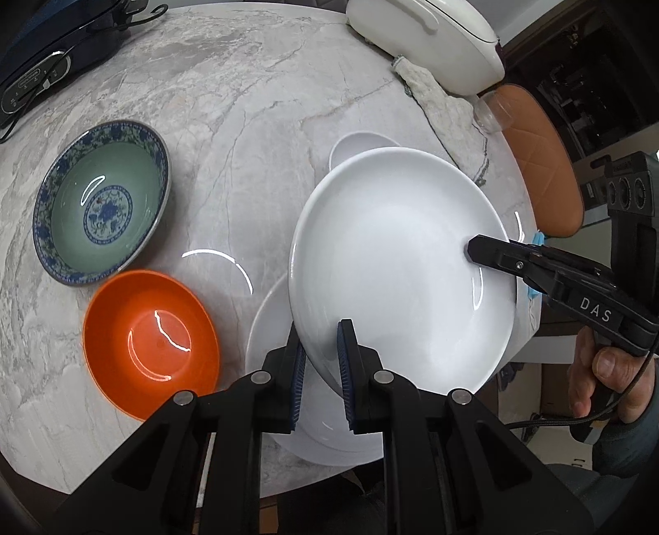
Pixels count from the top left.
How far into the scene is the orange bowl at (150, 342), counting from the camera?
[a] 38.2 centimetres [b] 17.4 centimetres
b

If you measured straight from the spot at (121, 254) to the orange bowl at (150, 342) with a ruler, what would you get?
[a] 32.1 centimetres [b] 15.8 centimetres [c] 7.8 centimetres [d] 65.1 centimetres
c

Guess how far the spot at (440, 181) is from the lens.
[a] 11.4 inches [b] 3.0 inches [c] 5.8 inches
c

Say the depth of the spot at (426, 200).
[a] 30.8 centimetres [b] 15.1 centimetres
b

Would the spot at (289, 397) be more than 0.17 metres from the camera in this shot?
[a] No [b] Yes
a

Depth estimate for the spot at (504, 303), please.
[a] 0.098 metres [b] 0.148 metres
b

